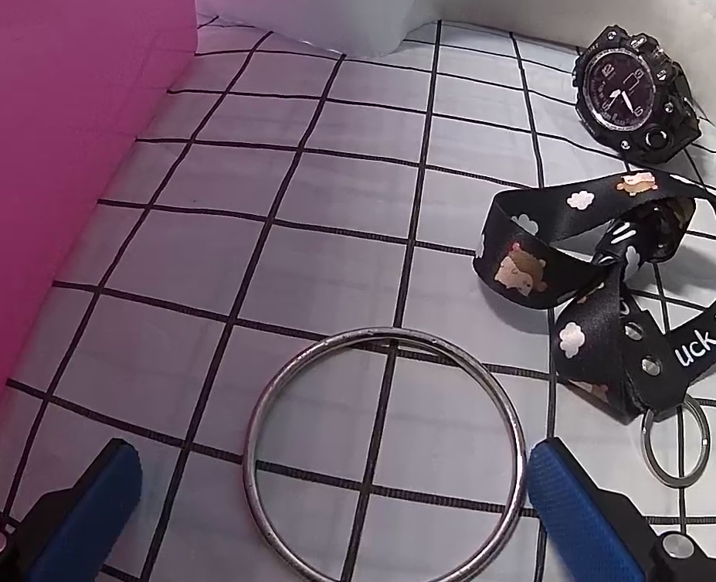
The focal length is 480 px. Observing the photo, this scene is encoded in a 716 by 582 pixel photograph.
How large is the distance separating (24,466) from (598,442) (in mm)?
164

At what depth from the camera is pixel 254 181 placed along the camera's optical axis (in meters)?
0.169

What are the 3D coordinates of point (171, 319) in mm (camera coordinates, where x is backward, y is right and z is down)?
(-134, -56, 8)

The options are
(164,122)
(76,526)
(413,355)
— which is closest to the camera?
(76,526)

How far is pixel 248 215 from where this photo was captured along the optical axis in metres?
0.159

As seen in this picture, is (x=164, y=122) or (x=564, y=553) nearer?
(x=564, y=553)

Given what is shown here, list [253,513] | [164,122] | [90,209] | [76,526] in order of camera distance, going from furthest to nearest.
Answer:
[164,122], [90,209], [253,513], [76,526]

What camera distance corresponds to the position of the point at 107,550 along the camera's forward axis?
0.268ft

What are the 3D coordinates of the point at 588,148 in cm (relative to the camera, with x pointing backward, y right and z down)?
(-19.3, 10.6, -6.6)

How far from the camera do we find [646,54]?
0.158 meters

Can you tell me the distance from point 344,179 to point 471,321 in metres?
0.071

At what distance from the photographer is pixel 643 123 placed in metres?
0.171

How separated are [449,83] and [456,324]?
0.450 feet

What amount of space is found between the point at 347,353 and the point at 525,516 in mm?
66

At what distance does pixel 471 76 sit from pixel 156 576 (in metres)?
0.245

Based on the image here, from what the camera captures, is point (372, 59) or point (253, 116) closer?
point (253, 116)

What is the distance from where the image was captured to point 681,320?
0.142m

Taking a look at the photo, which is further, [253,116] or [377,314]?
[253,116]

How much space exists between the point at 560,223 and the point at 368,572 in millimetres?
125

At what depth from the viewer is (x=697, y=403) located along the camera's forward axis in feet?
0.394

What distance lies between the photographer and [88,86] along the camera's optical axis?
0.131 meters

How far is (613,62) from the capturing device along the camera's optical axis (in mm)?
174

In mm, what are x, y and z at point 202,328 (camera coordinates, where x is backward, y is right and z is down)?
(-133, -45, 11)
